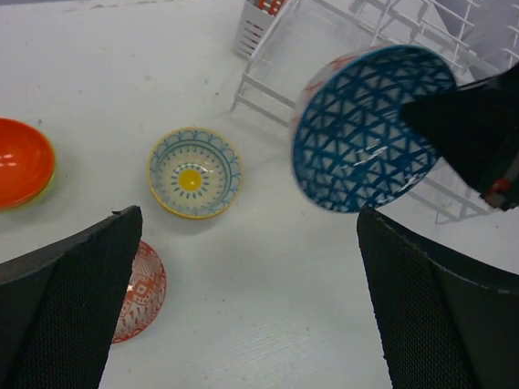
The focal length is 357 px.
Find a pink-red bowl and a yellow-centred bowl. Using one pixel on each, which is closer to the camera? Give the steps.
Pink-red bowl: at (140, 289), depth ≈ 44.1 cm
Yellow-centred bowl: at (193, 172), depth ≈ 49.5 cm
Compare the depths: 44.1 < 49.5
Closer to the camera: pink-red bowl
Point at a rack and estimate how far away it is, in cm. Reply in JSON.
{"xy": [423, 6], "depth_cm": 74.5}
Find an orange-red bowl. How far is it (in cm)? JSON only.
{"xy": [4, 161], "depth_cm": 42.7}
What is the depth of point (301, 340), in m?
0.48
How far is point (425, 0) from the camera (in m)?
0.73
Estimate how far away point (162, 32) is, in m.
0.58
